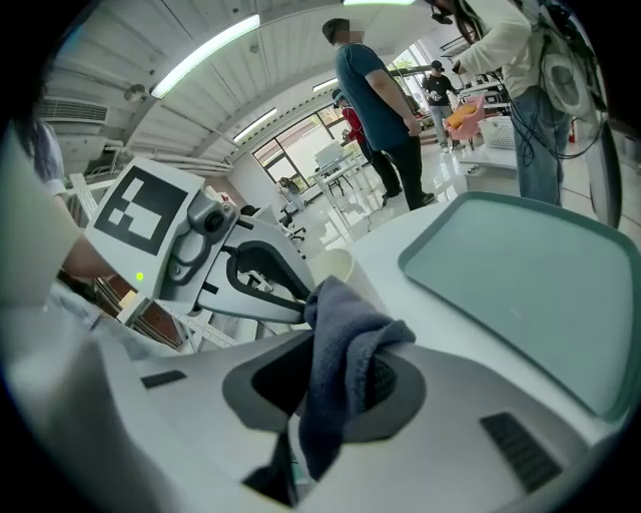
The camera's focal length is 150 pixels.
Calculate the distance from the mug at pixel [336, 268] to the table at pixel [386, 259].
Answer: 123 mm
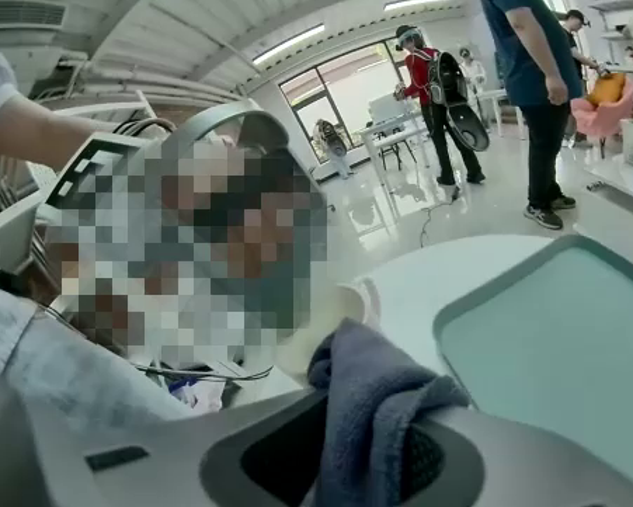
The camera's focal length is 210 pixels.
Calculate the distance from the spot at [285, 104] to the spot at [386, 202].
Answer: 3103 mm
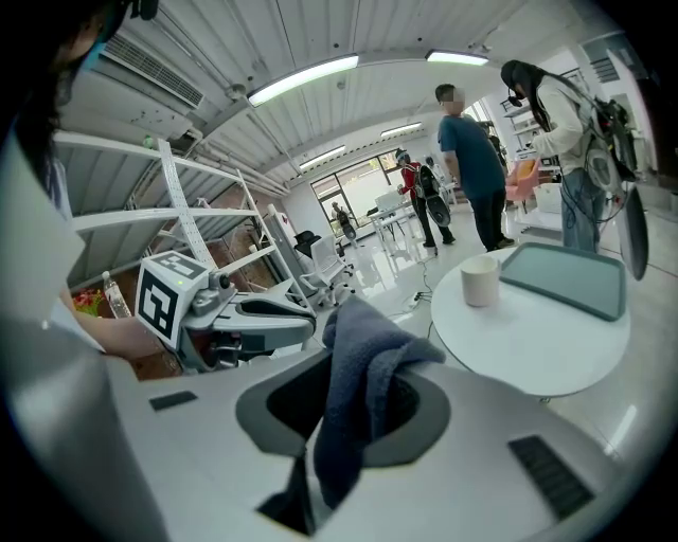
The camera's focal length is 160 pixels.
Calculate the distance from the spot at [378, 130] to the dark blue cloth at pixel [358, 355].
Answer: 4825 mm
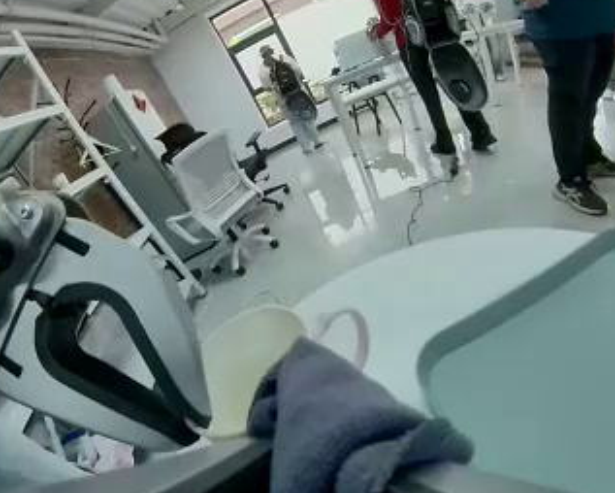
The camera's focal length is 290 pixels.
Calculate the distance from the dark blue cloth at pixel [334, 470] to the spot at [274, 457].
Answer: 25 mm
